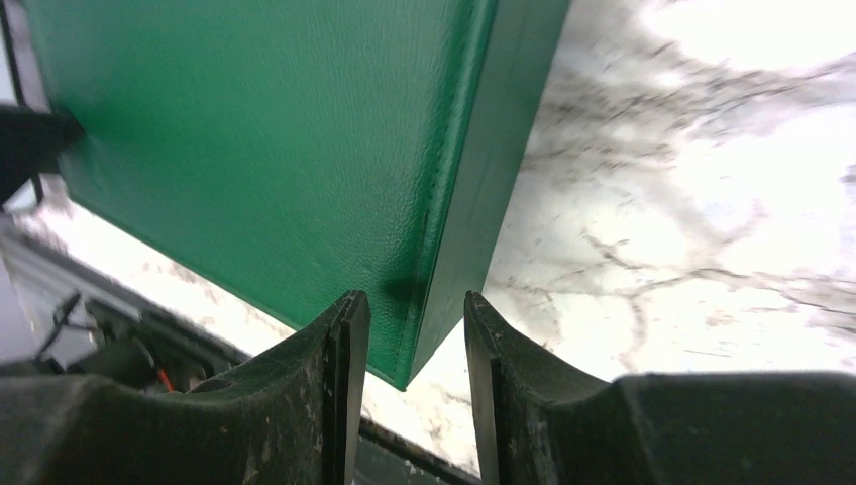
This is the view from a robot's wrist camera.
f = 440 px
Query: Please report the distance between the fingertips and the green jewelry box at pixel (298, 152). A rough figure will do.
Result: roughly 7 centimeters
